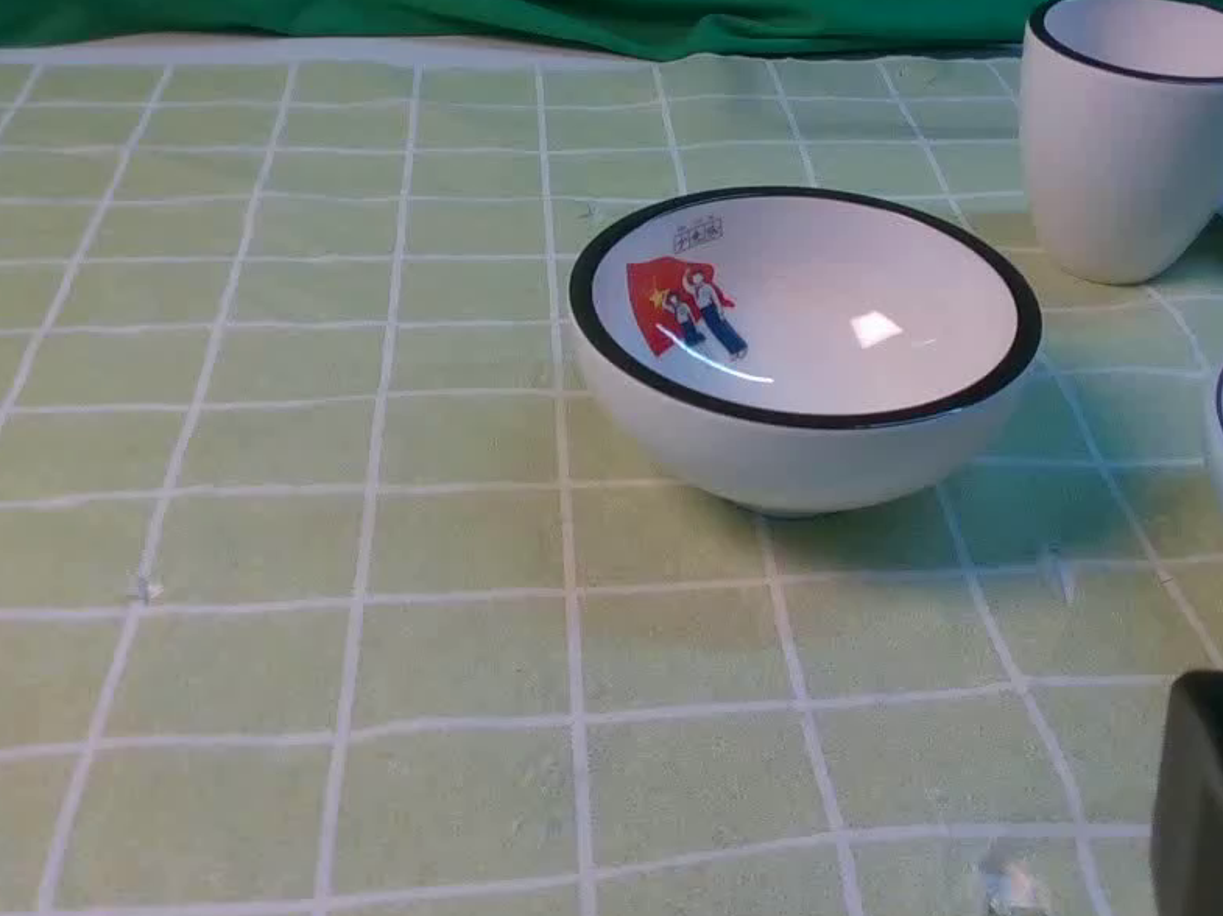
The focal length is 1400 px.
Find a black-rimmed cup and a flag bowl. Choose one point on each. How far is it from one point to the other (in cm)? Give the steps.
Black-rimmed cup: at (1150, 137), depth ~ 40.4 cm
Flag bowl: at (807, 338), depth ~ 37.9 cm
Offset across the image ~ 11.5 cm
Depth offset = 40.4 - 37.9 = 2.5 cm
Total distance = sqrt(offset across the image**2 + depth offset**2) = sqrt(11.5**2 + 2.5**2) = 11.8 cm
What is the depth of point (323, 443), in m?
0.356
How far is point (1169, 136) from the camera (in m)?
0.403
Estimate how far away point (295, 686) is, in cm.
28.9
